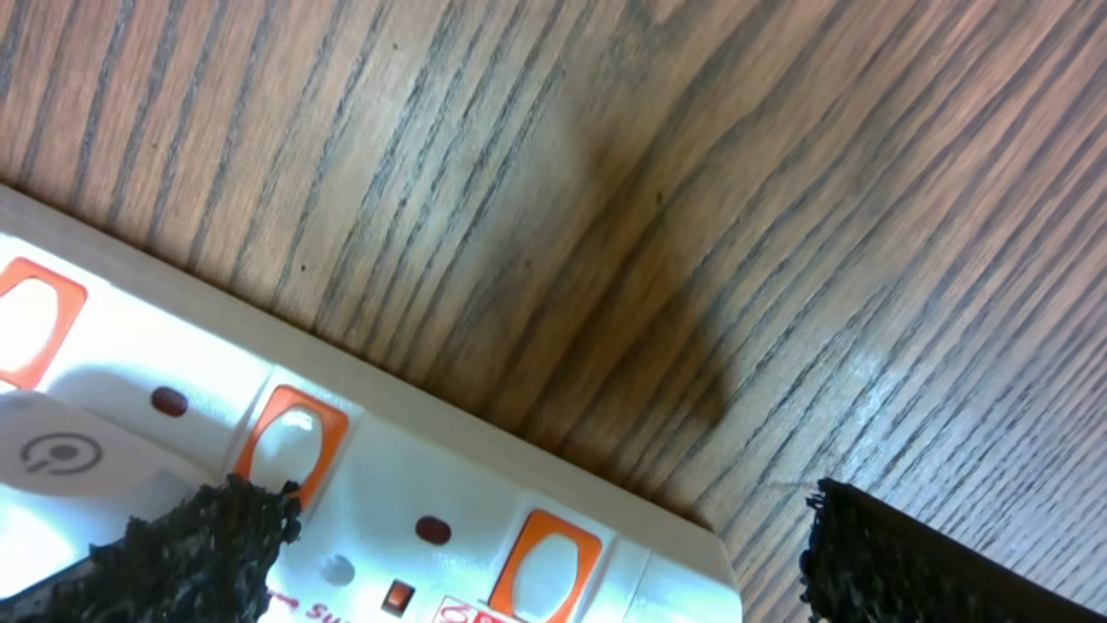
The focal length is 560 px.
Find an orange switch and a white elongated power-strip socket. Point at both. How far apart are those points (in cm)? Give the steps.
Orange switch: pixel (556, 552), depth ≈ 10.6 cm
White elongated power-strip socket: pixel (462, 530), depth ≈ 10.5 cm
Offset in the image plane ≈ 1.8 cm
Depth offset = 10.6 - 10.5 = 0.1 cm
Straight-line distance = √(offset in the image plane² + depth offset²) = √(1.8² + 0.1²) = 1.8 cm
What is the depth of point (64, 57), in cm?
11.3
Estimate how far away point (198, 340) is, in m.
0.105
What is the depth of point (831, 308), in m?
0.114
